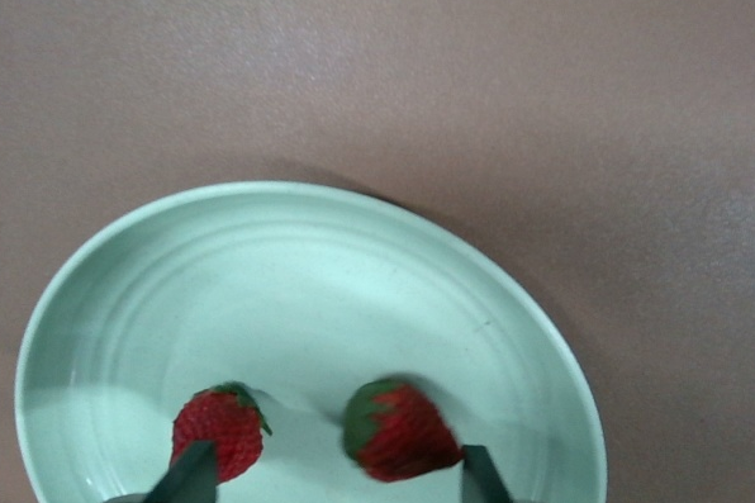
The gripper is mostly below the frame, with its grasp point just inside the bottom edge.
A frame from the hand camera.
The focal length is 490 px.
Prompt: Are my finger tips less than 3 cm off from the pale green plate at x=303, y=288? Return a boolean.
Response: False

